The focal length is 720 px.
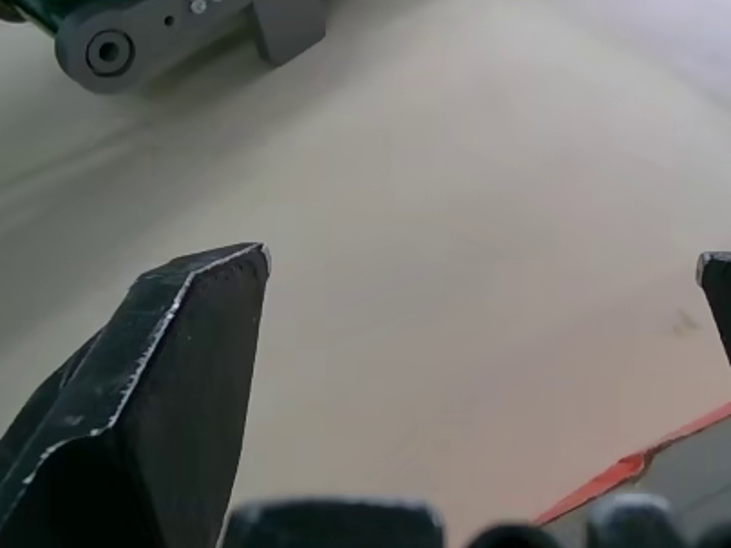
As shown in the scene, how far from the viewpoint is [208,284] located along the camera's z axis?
80 mm

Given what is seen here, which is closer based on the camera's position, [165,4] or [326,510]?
[326,510]

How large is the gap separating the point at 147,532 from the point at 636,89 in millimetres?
292

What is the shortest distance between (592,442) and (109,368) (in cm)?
17.5

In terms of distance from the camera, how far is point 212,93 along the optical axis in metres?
0.351

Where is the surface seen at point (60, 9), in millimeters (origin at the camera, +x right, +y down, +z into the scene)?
(-126, -110, 302)

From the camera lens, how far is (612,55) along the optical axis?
0.317 meters

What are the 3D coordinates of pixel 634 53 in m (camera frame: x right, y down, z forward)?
(0.124, -0.102, 0.315)

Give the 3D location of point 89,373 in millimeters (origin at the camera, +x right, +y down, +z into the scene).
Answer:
(-24, 9, 65)

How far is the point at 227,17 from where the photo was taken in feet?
1.054

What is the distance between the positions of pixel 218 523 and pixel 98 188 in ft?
0.889

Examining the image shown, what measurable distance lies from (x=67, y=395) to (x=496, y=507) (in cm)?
16.2

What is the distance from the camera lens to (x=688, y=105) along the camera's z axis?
28.9 centimetres

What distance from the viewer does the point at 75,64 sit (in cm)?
28.6

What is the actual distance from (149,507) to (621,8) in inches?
13.59

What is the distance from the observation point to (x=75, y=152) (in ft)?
1.112

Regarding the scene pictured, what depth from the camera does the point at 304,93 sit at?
1.116ft

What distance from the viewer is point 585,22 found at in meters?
0.336
